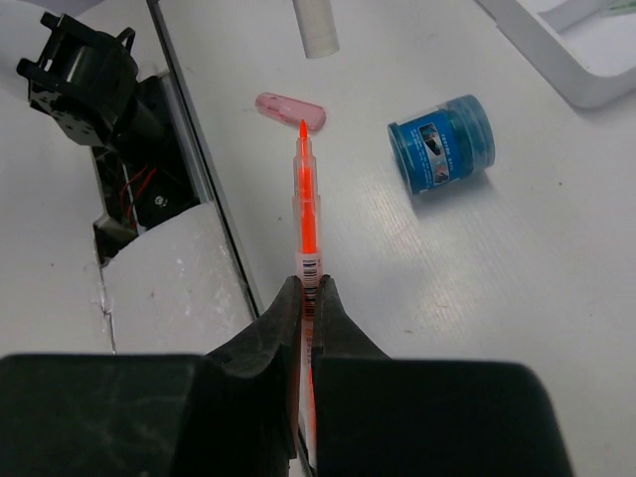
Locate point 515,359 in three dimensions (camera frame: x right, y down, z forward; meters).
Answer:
(0.143, 0.093, 0.293)

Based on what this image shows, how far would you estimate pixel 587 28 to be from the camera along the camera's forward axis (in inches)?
14.25

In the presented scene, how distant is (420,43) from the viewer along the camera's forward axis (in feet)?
1.34

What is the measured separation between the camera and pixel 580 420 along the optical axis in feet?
0.89

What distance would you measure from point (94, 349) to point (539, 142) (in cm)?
46.8

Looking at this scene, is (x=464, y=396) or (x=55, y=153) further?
(x=55, y=153)

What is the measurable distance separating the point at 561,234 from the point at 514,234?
3.6cm

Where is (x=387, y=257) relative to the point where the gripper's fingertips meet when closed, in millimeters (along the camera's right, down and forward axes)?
(59, 0, 194)

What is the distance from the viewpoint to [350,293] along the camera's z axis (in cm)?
34.1

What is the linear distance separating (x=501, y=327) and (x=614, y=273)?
9.4 centimetres

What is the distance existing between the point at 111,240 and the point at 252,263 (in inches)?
6.97

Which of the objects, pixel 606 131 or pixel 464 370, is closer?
pixel 464 370

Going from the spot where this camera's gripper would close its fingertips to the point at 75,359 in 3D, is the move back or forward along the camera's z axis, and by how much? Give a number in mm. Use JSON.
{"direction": "back", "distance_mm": 115}

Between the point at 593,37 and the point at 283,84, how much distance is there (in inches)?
12.09

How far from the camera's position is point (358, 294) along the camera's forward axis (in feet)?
1.11

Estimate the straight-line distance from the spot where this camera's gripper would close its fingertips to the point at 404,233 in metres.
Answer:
0.21

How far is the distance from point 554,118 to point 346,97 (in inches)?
7.80

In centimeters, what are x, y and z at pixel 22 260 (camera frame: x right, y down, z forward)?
(-35.7, 2.9, 45.2)

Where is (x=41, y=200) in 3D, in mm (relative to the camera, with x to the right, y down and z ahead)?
(-352, -44, 475)

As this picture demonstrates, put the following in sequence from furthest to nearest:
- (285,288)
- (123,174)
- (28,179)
(28,179), (123,174), (285,288)

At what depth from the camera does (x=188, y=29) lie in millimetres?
510

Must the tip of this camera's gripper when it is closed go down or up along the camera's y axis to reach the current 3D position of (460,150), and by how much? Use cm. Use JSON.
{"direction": "up", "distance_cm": 8.5}

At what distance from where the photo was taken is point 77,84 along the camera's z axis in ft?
1.03

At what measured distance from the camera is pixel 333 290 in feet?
0.42

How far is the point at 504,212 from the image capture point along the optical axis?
0.33 metres

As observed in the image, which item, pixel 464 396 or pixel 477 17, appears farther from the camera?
pixel 477 17

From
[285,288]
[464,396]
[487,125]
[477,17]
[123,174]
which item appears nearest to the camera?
[464,396]
